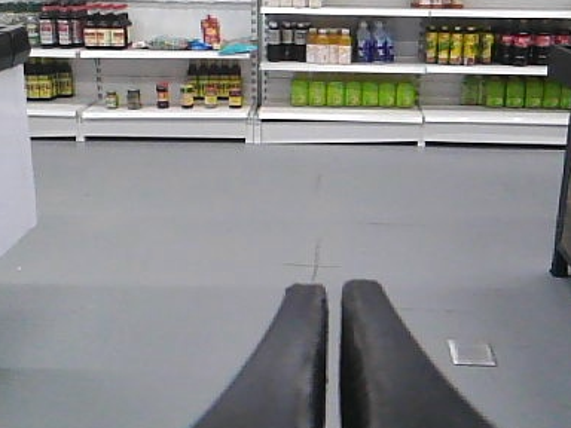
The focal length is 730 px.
dist the surface at 492,314 to the surface at 442,275?
A: 7.6 feet
B: 3.8 feet
C: 1.9 feet
D: 0.9 feet

D

I'd like the distance from the camera to the surface at 30,219.
A: 20.6 feet
B: 11.4 feet
C: 6.3 feet

C

please estimate depth for the surface at 113,162
A: 11.9 feet
B: 8.3 feet
C: 5.8 feet

A

How far away from the viewer does the surface at 125,20 sit?
A: 12.9 feet
B: 6.9 feet

A

Tell me how far into the scene the surface at 191,202 sits, measured from the camera.
A: 16.0 feet
B: 10.2 feet

B

Quick one: depth of the surface at 442,275?
A: 7.9 feet
B: 13.5 feet

A

Estimate the true distance between the surface at 191,202 and the surface at 113,162.
A: 2.4 feet
B: 4.8 feet

A

